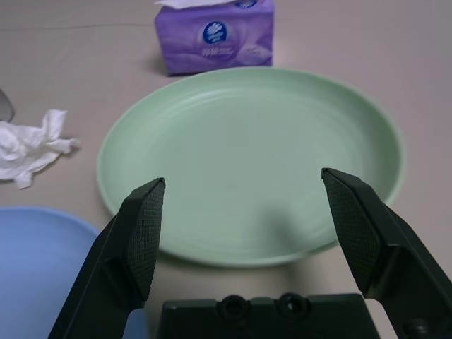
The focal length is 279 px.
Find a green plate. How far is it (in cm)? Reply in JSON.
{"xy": [247, 161], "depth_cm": 21.1}
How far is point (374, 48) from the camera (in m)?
0.333
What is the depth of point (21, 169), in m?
0.209
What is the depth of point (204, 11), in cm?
27.3
